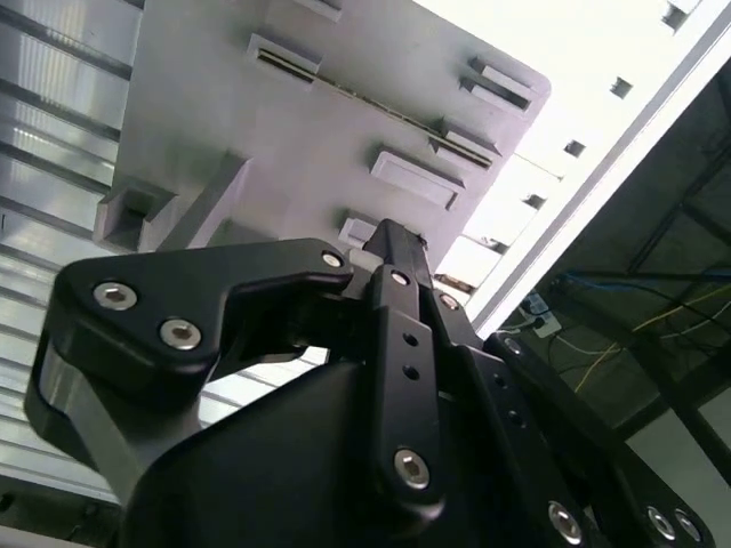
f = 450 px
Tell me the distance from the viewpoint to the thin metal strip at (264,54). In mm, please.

222 mm

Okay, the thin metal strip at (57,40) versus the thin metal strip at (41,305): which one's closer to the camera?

the thin metal strip at (57,40)

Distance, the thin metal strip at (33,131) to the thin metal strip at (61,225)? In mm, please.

64 mm

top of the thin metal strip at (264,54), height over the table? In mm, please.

25 mm

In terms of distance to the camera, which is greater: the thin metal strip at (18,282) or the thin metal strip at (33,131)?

the thin metal strip at (18,282)

